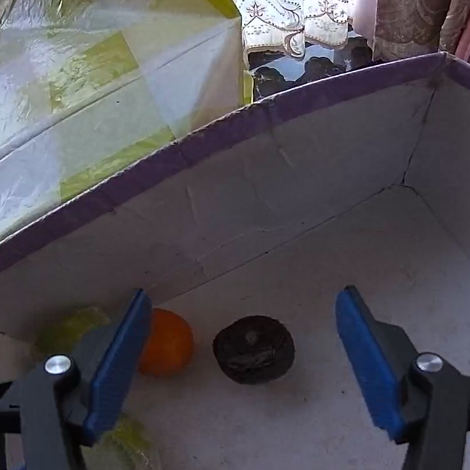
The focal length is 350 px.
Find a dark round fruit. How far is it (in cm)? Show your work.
Position in the image: (253, 348)
Endpoints: (217, 362), (292, 337)
Size in the image = sqrt((292 - 217)^2 + (362 - 337)^2) = 79 px
Real size ≈ 3.8 cm
Distance from the camera = focal length * real size / size in the image = 350 * 3.8 / 79 = 16.8 cm
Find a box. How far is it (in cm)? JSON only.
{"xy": [362, 150], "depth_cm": 18.9}
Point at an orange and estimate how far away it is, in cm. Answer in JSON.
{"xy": [166, 348], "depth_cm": 17.8}
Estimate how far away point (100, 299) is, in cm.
18.7
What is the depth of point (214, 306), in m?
0.218
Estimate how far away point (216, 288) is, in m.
0.224
